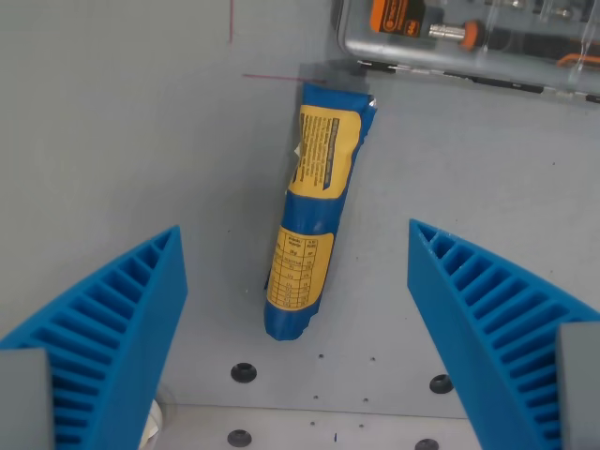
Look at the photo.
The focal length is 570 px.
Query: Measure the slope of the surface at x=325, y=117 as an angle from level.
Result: 26 deg
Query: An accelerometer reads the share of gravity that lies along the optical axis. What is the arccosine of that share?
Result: 25 deg
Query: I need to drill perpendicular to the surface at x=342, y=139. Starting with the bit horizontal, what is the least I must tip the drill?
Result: 85 deg
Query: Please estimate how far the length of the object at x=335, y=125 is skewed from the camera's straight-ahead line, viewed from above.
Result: 14 deg
